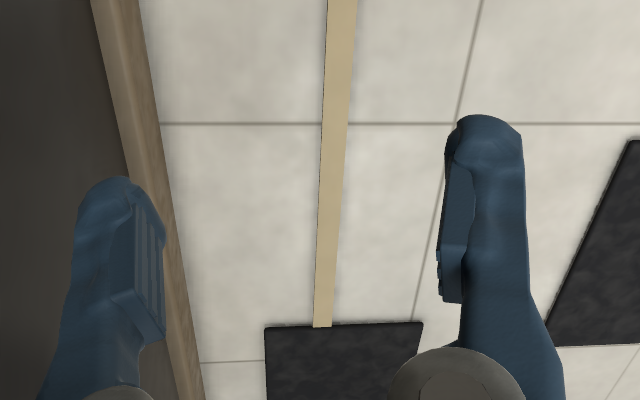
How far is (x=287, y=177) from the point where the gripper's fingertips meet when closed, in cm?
70.4

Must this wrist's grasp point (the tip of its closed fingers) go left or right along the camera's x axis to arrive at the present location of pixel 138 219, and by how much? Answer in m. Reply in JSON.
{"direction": "left", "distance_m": 0.036}

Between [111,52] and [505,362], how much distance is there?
0.618m

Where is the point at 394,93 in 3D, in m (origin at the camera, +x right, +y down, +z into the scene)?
(0.116, -0.165, 0.750)

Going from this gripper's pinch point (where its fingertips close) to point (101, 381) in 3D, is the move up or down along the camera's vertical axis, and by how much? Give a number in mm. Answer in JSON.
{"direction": "down", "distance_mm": 35}

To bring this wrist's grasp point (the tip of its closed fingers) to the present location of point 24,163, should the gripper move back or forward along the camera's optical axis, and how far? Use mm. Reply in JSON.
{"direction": "forward", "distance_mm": 277}

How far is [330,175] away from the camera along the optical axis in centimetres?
81.4

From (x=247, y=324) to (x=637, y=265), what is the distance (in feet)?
2.693

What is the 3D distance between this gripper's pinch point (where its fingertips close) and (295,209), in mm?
743

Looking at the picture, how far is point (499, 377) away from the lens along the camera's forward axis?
0.209 ft

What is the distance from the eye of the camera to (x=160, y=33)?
2.198 feet

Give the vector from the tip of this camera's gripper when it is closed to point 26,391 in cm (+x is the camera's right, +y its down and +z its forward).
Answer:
(-23.6, 16.3, 27.5)

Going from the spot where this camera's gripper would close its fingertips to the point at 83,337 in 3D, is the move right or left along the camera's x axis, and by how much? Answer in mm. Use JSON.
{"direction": "left", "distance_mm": 36}

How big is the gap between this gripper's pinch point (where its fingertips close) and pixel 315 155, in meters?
0.684

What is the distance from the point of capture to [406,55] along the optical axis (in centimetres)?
71.6

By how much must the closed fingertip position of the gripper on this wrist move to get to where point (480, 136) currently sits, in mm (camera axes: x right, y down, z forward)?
(40, -8, -21)

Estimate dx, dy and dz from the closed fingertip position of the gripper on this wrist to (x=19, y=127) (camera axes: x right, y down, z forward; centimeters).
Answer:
(-23.9, -5.4, 27.0)

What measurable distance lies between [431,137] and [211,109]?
35.8 cm

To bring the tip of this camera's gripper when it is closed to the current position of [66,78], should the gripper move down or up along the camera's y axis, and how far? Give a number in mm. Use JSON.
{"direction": "up", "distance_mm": 116}

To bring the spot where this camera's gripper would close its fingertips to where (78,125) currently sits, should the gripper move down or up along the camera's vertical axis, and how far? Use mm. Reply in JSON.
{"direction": "up", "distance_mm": 74}
